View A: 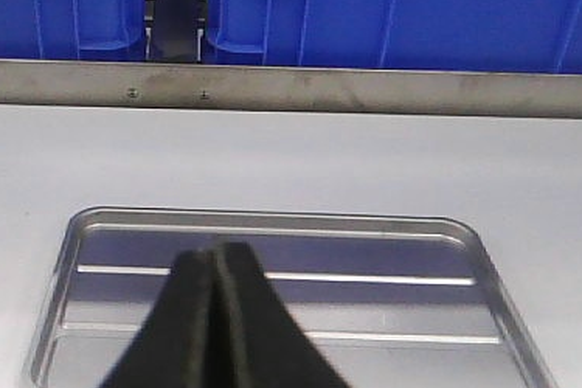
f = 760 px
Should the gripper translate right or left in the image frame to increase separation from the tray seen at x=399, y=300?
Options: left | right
left
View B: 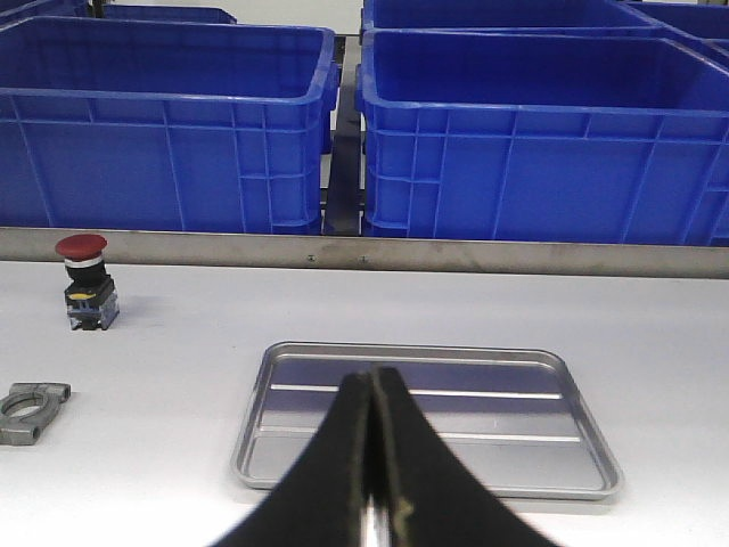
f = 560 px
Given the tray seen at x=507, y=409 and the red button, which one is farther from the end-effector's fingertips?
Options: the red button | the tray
the red button
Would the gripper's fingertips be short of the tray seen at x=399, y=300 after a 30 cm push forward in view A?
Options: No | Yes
No
